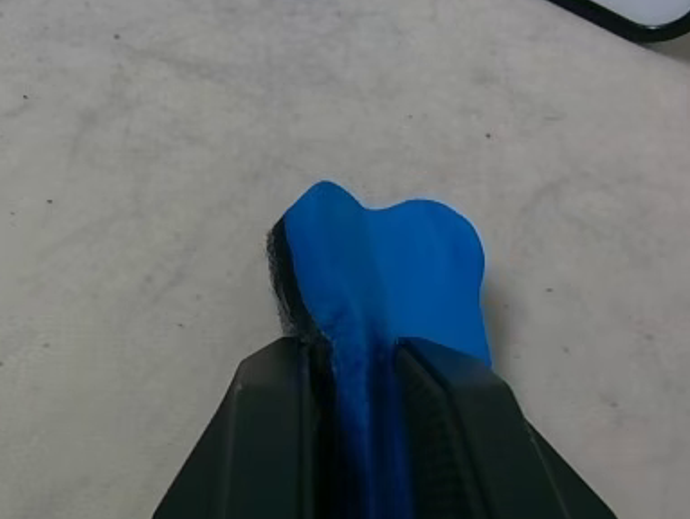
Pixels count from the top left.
[INFO] lens-to-eraser at [386, 303] distance: 10.8 centimetres
[INFO] lens-to-point at [127, 81] distance: 14.9 centimetres
[INFO] lens-to-point at [296, 62] distance: 16.4 centimetres
[INFO] lens-to-point at [265, 465] distance: 6.6 centimetres
[INFO] lens-to-point at [96, 373] distance: 11.1 centimetres
[INFO] lens-to-point at [27, 283] distance: 11.7 centimetres
